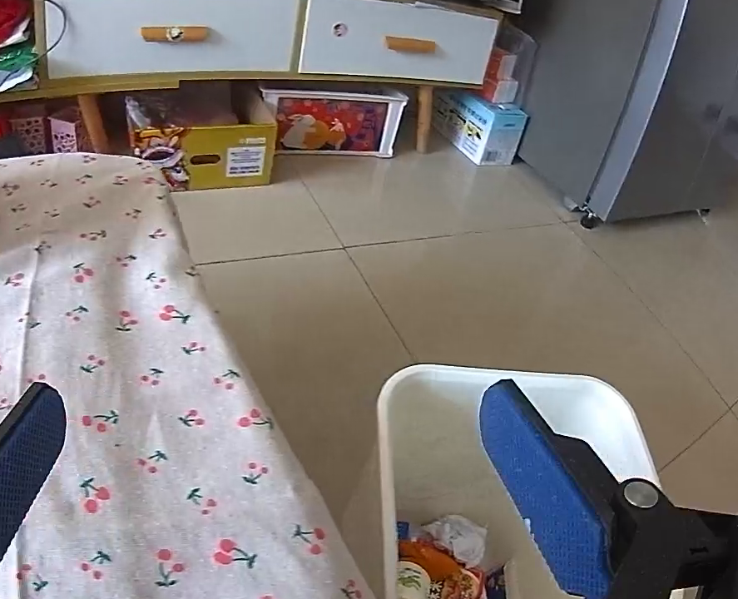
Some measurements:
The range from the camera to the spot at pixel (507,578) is 0.467 metres.
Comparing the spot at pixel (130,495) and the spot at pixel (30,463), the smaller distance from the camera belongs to the spot at pixel (30,463).
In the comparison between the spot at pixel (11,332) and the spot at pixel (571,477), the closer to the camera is the spot at pixel (571,477).
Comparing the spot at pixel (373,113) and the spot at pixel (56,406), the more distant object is the spot at pixel (373,113).
